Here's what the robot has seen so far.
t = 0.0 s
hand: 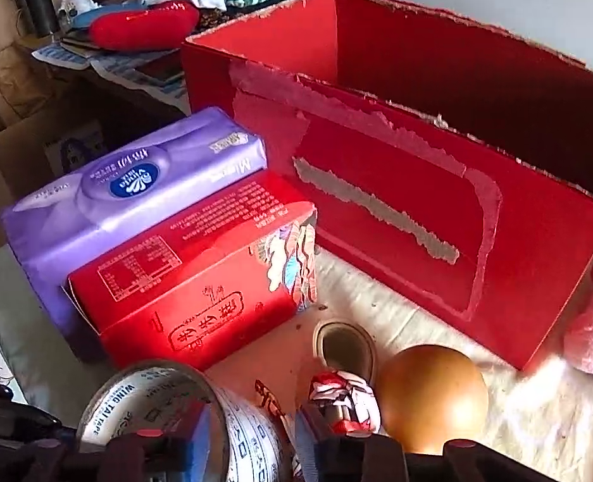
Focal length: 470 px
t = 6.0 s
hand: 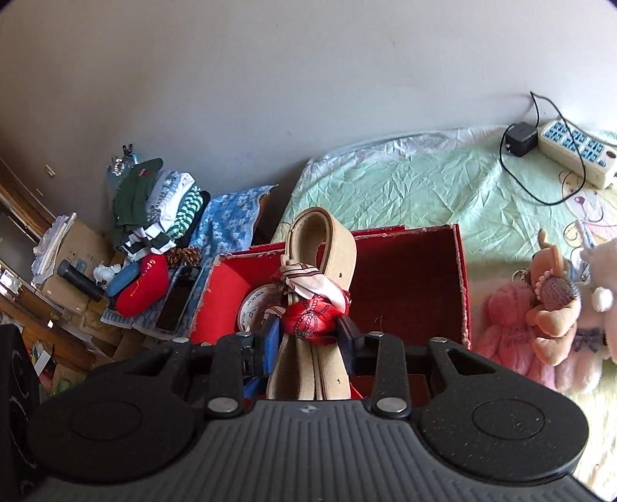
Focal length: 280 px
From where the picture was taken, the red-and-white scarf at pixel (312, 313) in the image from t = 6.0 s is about 13cm away.
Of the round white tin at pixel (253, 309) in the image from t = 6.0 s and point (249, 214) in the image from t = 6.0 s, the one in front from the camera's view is the round white tin at pixel (253, 309) in the image from t = 6.0 s.
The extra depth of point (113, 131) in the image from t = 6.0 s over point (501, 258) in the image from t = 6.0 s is 43cm.
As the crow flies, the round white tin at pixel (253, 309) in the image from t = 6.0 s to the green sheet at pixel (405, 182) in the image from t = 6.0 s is 34cm.
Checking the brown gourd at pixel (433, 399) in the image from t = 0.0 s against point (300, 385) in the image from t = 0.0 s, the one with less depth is the brown gourd at pixel (433, 399) in the image from t = 0.0 s.
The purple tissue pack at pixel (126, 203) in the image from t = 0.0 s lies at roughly 23cm from the camera.
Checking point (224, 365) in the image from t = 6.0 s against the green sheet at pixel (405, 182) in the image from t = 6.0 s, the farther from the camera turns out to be the green sheet at pixel (405, 182) in the image from t = 6.0 s.
